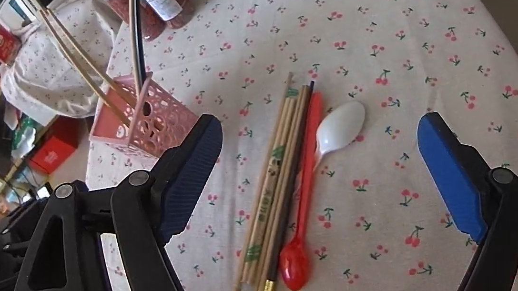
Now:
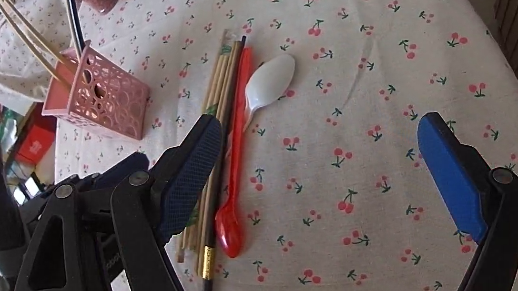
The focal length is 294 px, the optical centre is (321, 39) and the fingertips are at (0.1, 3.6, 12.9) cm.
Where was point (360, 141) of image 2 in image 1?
[426, 183]
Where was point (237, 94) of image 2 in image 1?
[306, 136]
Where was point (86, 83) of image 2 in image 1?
[145, 115]
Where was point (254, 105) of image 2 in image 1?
[325, 148]
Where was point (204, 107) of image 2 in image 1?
[271, 147]
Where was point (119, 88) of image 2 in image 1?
[177, 122]
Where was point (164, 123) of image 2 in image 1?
[223, 159]
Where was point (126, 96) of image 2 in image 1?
[183, 130]
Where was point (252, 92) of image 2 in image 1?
[323, 136]
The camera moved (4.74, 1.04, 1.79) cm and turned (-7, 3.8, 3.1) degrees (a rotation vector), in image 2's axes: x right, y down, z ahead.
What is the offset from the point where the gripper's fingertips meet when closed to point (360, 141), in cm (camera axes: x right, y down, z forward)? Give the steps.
In image 1: (426, 183)
Lens distortion: too large to triangulate
Depth by eye ~ 20.7 cm
Right of the camera ~ 2.9 cm
Down from the camera ~ 7.6 cm
From the fingertips = (right, down, depth) - fingertips = (2.9, 7.6, 20.7) - (0.1, 3.6, 12.9) = (2.8, 4.0, 7.8) cm
Between the fingers? no
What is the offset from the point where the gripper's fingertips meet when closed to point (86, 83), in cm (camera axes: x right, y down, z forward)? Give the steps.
In image 1: (145, 115)
Lens distortion: too large to triangulate
Depth by eye ~ 20.9 cm
Right of the camera ~ -22.1 cm
Down from the camera ~ 4.1 cm
From the fingertips = (right, down, depth) - fingertips = (-22.1, 4.1, 20.9) - (0.1, 3.6, 12.9) = (-22.2, 0.5, 8.0) cm
Between the fingers? no
